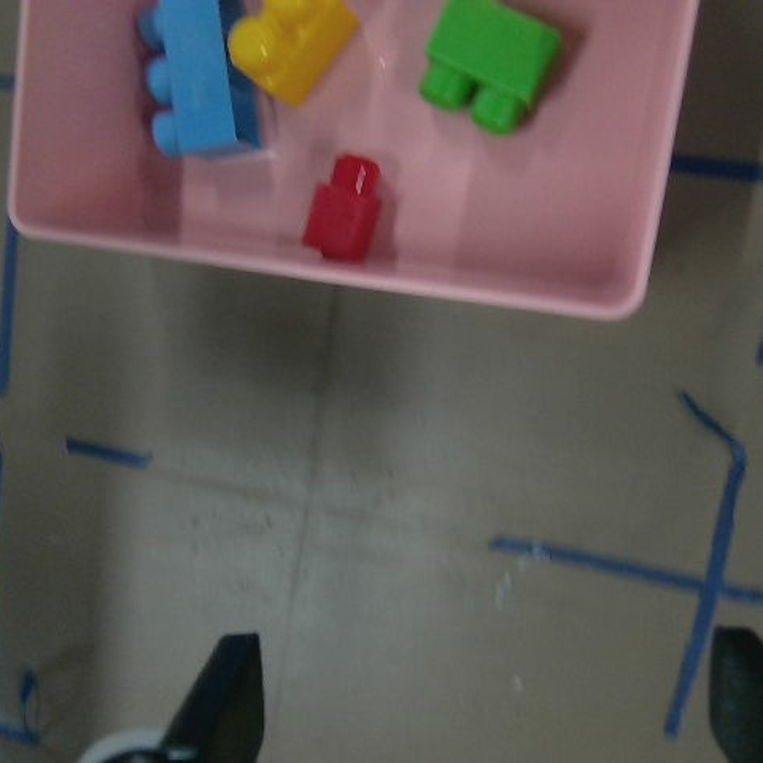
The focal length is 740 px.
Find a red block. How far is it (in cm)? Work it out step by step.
Location: (345, 207)
Opposite edges: (315, 198), (377, 218)
Apparent size = √((377 − 315)² + (218 − 198)²) = 65 px
True size ≈ 3.7 cm
Distance = focal length × true size / apparent size = 740 × 3.7 / 65 = 42.1 cm
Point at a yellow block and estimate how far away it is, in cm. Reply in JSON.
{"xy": [285, 46], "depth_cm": 39.1}
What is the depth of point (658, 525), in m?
0.43
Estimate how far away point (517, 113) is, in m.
0.40
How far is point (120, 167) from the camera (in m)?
0.45
